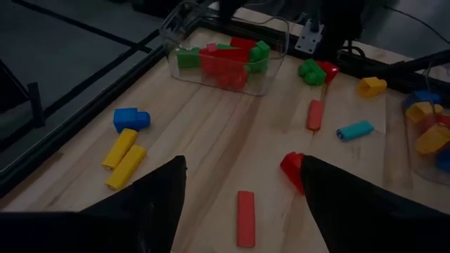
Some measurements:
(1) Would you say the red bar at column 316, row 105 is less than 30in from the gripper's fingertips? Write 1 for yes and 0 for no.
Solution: 1
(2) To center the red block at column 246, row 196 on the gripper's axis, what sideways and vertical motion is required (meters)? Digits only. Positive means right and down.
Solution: [+0.019, +0.158]
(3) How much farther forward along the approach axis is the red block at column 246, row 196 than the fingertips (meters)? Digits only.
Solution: 0.191
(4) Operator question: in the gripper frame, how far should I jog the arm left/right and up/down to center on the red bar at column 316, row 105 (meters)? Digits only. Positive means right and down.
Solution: [+0.179, +0.062]
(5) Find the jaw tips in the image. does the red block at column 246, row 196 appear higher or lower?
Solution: lower
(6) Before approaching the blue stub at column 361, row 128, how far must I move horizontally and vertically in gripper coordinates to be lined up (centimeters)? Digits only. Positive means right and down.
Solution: [+25.7, +9.9]
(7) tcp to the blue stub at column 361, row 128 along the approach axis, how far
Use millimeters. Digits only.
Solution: 326
